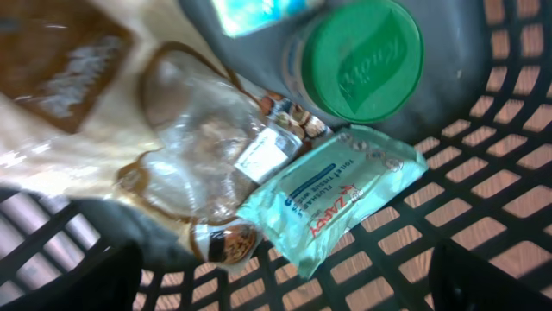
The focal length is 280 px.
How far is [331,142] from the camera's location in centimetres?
22.9

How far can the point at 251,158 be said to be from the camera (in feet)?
0.703

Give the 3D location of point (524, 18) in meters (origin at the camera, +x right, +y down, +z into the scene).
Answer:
(0.179, -0.100, 0.201)

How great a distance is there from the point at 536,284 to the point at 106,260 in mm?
176

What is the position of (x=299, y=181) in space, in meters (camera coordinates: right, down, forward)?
(0.016, 0.018, 0.205)

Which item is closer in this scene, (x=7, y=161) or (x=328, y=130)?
(x=7, y=161)

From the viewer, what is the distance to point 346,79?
0.498 ft

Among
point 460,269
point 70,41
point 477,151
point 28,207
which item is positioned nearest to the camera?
point 460,269

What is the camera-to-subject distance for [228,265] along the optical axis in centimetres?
22.4

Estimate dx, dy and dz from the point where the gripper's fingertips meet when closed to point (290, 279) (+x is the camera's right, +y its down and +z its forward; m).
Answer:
(0.010, 0.050, 0.096)

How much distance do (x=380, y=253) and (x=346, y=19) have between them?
0.139 meters

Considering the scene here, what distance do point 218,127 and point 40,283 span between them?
5.63 inches

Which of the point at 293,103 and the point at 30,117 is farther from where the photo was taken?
the point at 293,103

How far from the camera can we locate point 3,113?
5.83 inches

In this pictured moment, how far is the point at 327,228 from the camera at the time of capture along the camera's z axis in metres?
0.177

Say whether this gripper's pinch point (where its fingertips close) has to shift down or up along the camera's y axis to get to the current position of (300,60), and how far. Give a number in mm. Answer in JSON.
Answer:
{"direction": "up", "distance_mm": 88}

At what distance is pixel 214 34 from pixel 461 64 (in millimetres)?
218

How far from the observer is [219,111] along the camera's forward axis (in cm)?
20.3

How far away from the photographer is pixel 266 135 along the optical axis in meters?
0.212

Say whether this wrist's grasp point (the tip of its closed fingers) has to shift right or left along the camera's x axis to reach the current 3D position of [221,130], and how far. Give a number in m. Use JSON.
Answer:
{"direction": "left", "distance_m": 0.040}

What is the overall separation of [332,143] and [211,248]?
0.423 ft

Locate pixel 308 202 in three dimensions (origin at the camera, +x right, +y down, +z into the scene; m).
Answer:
(0.021, 0.031, 0.191)

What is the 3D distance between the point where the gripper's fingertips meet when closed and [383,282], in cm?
9.8

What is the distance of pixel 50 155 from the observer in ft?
0.531

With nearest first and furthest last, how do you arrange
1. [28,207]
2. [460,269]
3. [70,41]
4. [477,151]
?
[460,269] → [70,41] → [28,207] → [477,151]

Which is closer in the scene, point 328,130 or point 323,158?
point 323,158
